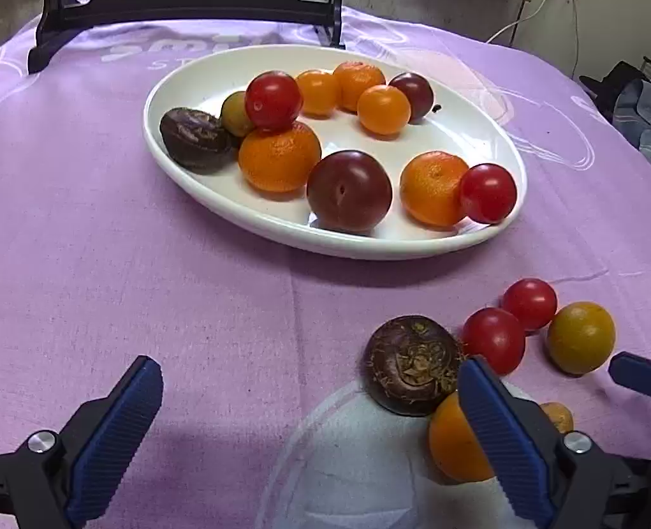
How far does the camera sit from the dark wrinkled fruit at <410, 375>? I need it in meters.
The camera is separated from the dark wrinkled fruit at <410, 375> by 0.142 m.

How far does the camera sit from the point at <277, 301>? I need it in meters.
The camera is separated from the point at <277, 301> by 0.175 m.

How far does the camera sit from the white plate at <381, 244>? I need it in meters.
The camera is separated from the white plate at <381, 244> by 0.160 m.

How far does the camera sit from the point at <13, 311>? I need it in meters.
The camera is separated from the point at <13, 311> by 0.141 m.

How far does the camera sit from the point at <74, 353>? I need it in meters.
The camera is separated from the point at <74, 353> by 0.139 m.

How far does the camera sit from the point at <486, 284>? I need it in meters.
The camera is separated from the point at <486, 284> by 0.207 m.

